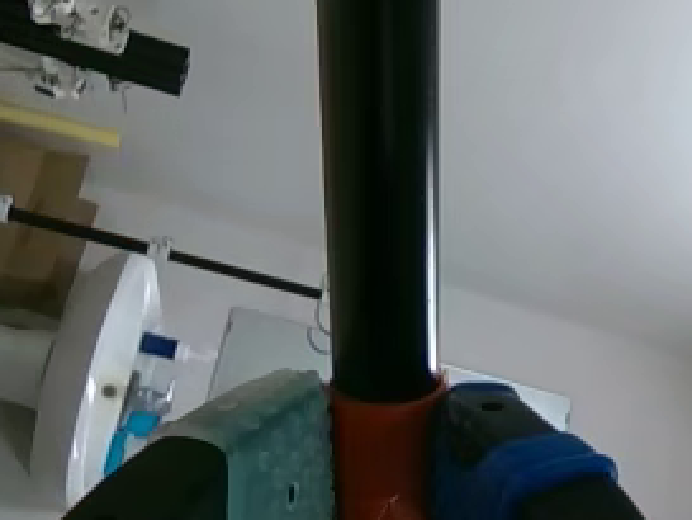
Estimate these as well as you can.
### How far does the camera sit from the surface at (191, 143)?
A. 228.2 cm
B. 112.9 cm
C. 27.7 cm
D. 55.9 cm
A

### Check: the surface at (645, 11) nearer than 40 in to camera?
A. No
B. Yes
A

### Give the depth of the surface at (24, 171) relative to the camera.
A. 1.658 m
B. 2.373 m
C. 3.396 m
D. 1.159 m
B

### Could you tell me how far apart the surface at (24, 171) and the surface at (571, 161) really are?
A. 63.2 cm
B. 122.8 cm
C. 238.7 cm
B

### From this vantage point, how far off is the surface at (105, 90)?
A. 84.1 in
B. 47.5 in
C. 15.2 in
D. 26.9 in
A

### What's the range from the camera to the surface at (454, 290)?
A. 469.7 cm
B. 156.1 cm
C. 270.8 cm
C

